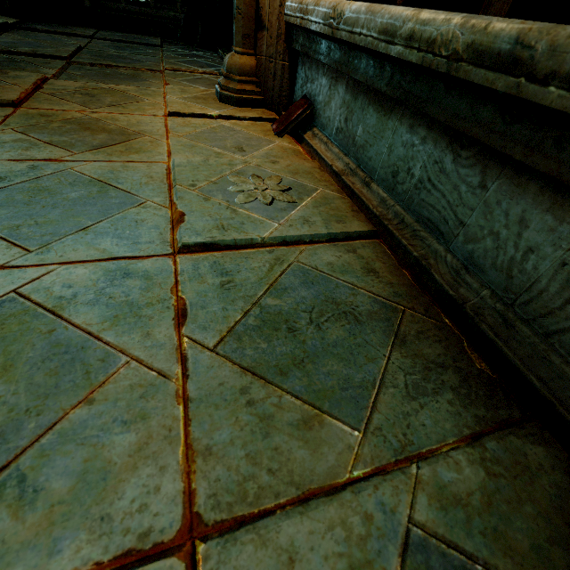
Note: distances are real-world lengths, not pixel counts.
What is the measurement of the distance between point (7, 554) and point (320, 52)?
262 cm

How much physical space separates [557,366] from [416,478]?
0.61 m

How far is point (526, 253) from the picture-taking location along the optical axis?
96 cm

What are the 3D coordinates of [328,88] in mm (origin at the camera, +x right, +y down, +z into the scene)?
(311, -1413, 2051)

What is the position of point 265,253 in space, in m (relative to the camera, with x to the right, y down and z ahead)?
(-0.08, -0.14, 1.26)

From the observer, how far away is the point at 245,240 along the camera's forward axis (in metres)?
1.25

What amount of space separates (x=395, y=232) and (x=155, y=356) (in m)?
1.20

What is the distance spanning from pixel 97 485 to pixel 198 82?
398 centimetres

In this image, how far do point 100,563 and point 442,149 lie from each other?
1.65 metres

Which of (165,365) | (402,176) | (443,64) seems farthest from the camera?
(402,176)

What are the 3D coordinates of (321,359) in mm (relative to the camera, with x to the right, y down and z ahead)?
(116, 238, 913)

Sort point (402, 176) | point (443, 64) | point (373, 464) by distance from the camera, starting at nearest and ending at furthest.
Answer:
1. point (373, 464)
2. point (443, 64)
3. point (402, 176)

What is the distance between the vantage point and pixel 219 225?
1.29 m

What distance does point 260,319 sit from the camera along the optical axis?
995 millimetres

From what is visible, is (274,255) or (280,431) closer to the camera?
(280,431)

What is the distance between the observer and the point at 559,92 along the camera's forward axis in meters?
0.71

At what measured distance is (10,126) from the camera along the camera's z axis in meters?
1.82

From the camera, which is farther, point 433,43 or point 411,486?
point 433,43

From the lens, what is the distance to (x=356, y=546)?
58 centimetres

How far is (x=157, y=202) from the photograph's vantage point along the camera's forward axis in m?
1.43

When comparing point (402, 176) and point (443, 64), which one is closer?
point (443, 64)

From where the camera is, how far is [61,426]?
26.9 inches

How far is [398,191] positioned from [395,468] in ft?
4.19
